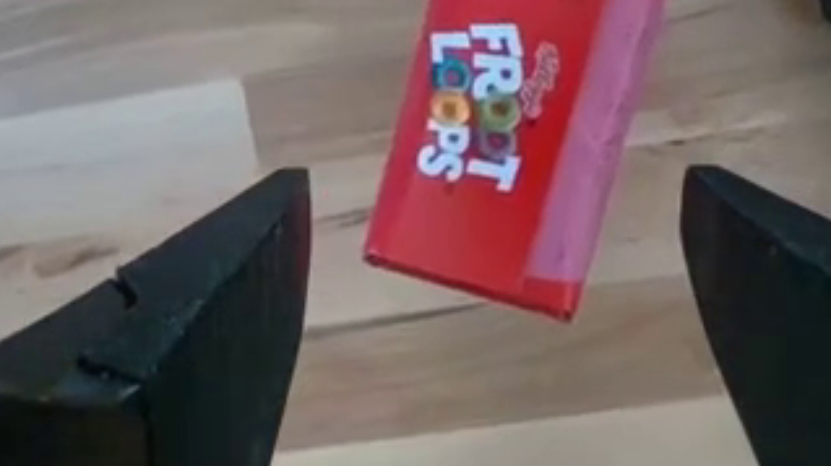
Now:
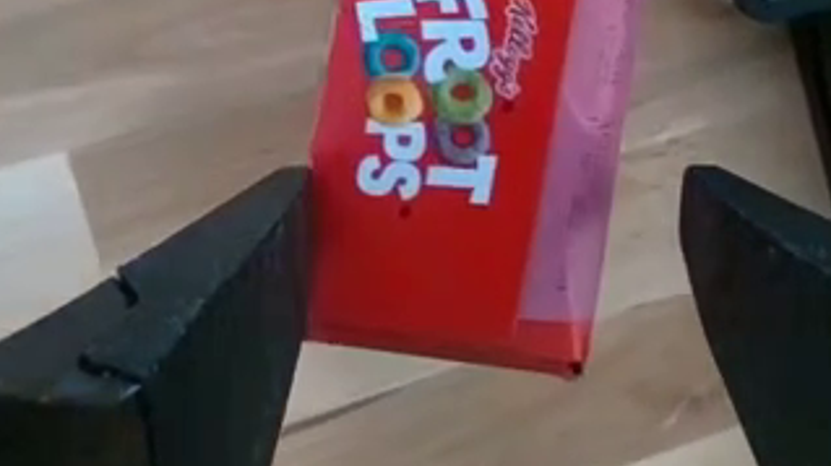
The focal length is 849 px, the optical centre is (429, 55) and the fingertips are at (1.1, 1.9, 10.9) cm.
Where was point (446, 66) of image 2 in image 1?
[489, 88]
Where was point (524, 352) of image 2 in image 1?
[530, 300]
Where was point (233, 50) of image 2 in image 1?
[374, 10]
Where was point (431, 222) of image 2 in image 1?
[467, 199]
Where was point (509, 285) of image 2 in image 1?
[520, 251]
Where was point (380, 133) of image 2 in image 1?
[437, 130]
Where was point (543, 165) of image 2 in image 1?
[553, 168]
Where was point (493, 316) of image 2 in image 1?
[507, 272]
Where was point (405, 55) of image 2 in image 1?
[460, 76]
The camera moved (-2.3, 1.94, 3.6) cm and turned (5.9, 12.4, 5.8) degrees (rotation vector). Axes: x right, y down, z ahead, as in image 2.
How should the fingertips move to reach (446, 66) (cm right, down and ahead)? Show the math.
Same point in image 1: (489, 88)
Lens distortion: small
With the camera's turn undone = (489, 88) rotated by (-5.9, -12.4, -5.8) degrees = (312, 180)
Disparity in x = 312 - 446 = -134 px
Pixels from centre = 312 - 429 = -117 px
Depth = (focal length · move right - pixels from centre · move ahead) / disparity = (849 · (-2.3) - (-117) · 3.6) / (-134) = (-1952.7 - (-421.2)) / (-134) = -1531.5 / (-134) = 11.4 cm
Right of the camera = (x - centre x) · depth / focal length = (446 - 429) · 11.4 / 849 = 0.2 cm
Down from the camera = (y - centre y) · depth / focal length = (66 - 55) · 11.4 / 849 = 0.1 cm
Offset = (right, down, depth) - fingertips = (0.2, 0.1, 11.4) - (1.1, 1.9, 10.9) = (-0.9, -1.8, 0.5) cm
Would closing now pinch that exact spot? maybe
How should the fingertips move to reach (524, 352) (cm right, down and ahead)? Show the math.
Same point in image 1: (530, 300)
Lens distortion: small
With the camera's turn undone = (530, 300) rotated by (-5.9, -12.4, -5.8) degrees = (376, 394)
Disparity in x = 376 - 524 = -148 px
Pixels from centre = 376 - 429 = -53 px
Depth = (focal length · move right - pixels from centre · move ahead) / disparity = (849 · (-2.3) - (-53) · 3.6) / (-148) = (-1952.7 - (-190.8)) / (-148) = -1761.9 / (-148) = 11.9 cm
Right of the camera = (x - centre x) · depth / focal length = (524 - 429) · 11.9 / 849 = 1.3 cm
Down from the camera = (y - centre y) · depth / focal length = (352 - 55) · 11.9 / 849 = 4.2 cm
Offset = (right, down, depth) - fingertips = (1.3, 4.2, 11.9) - (1.1, 1.9, 10.9) = (0.2, 2.3, 1.0) cm
Would closing now pinch that exact spot? no
